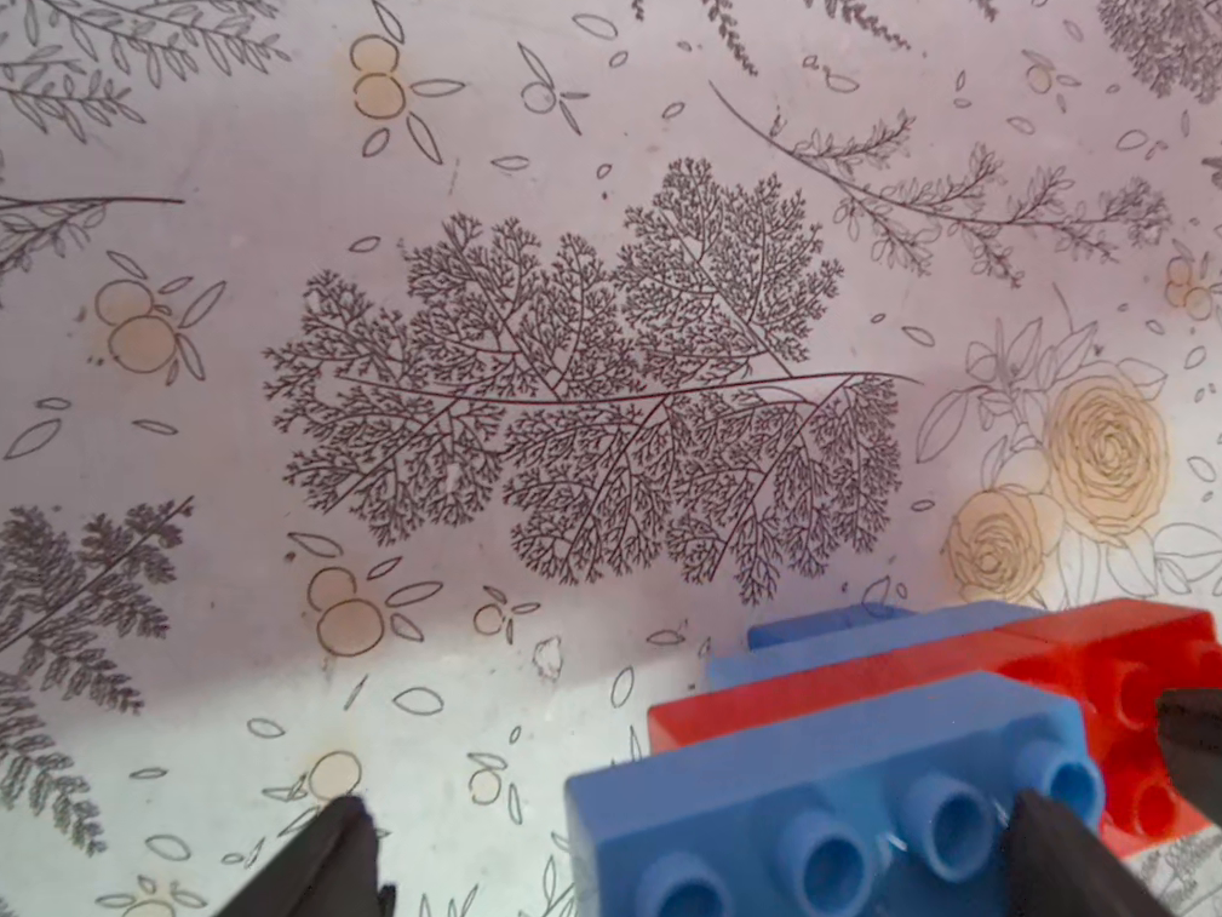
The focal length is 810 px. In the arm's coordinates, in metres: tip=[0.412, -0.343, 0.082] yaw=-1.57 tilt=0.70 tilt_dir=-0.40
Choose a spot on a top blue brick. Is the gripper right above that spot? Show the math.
Top blue brick: pixel (827, 867)
Where the gripper would land: (703, 826)
Gap right in the picture ~ 0.008 m
Gap up in the picture ~ 0.001 m
Picture right, in the arm's axes = (cos(yaw), sin(yaw)) = (cos(-1.57), sin(-1.57)) = (0.001, -1.000)
Picture up, in the arm's axes = (-sin(yaw), cos(yaw)) = (1.000, 0.001)
Move = gap right * picture right + gap up * picture up = 0.008 * (0.001, -1.000) + 0.001 * (1.000, 0.001) = (0.001, -0.008) m
Target = tip + move = (0.412, -0.343) + (0.001, -0.008) = (0.413, -0.351) m
Distance to move = sqrt(0.001**2 + (-0.008)**2) = 0.008 m
Lined up (within 0.02 m)? 0.008 < 0.02, so yes
